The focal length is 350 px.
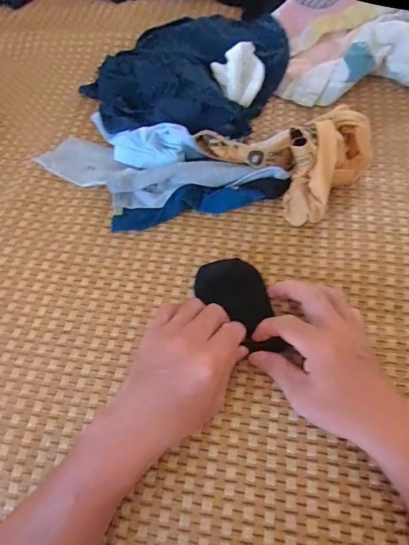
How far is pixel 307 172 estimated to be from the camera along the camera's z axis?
1.398 feet

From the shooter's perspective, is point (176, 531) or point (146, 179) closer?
point (176, 531)

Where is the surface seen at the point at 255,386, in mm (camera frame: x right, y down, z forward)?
(52, 118, 367)

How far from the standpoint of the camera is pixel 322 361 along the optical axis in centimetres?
31.3

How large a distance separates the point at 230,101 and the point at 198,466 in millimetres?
470

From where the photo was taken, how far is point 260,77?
514 millimetres

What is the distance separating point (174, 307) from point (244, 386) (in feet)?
0.362

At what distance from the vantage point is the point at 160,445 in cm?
29.3

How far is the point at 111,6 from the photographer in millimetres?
732

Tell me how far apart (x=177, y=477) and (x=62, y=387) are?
149mm

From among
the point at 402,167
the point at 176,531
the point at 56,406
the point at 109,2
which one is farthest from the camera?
the point at 109,2

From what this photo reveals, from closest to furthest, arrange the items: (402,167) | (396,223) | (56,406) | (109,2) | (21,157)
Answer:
1. (56,406)
2. (396,223)
3. (402,167)
4. (21,157)
5. (109,2)

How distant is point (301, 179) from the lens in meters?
0.435

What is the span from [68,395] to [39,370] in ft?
0.146

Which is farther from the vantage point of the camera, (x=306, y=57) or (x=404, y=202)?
(x=306, y=57)

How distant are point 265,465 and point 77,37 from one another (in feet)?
2.496

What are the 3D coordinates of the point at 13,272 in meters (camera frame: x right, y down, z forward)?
(-0.237, 0.000, 0.441)

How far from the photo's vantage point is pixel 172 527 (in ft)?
1.031

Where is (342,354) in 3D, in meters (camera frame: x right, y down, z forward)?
(0.121, 0.072, 0.311)

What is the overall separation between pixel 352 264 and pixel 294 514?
0.261 meters

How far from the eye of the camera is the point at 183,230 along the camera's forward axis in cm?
45.4

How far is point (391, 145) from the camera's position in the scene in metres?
0.509

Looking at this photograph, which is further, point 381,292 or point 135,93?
point 135,93
